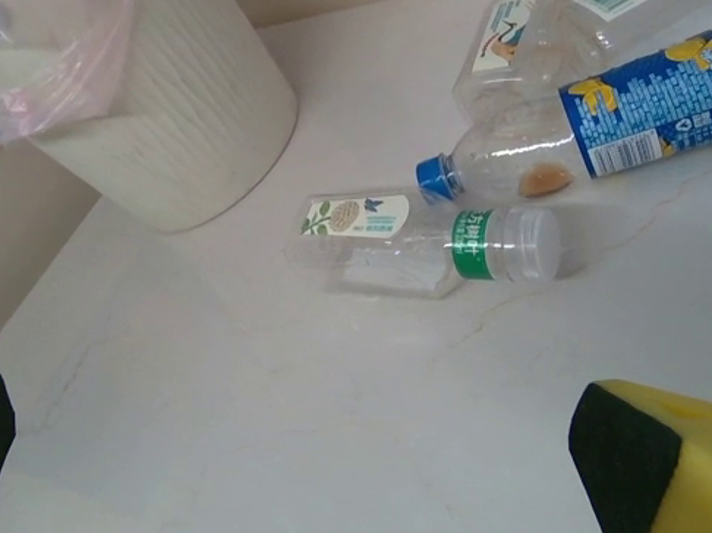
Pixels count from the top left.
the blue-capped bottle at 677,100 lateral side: right
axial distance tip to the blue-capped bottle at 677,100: 8.4 inches
